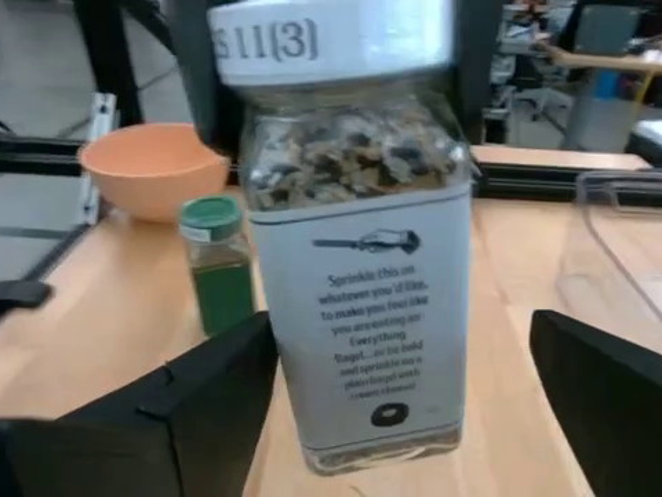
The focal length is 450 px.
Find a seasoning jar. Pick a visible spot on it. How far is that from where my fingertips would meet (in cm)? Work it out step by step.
Where the fingertips would meet: pixel (404, 326), depth ≈ 10.9 cm
Seasoning jar: pixel (356, 166), depth ≈ 8.0 cm
Ahead = object depth − fingertip depth = 8.0 − 10.9 = -2.9 cm
Right of the fingertips ≈ -1.1 cm
Down from the fingertips ≈ -3.4 cm
Total distance = √(ahead² + right² + down²) = √((-2.9)² + (-1.1)² + (-3.4)²) = 4.6 cm
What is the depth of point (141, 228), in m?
0.477
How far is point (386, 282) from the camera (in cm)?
8.9
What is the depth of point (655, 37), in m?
2.065
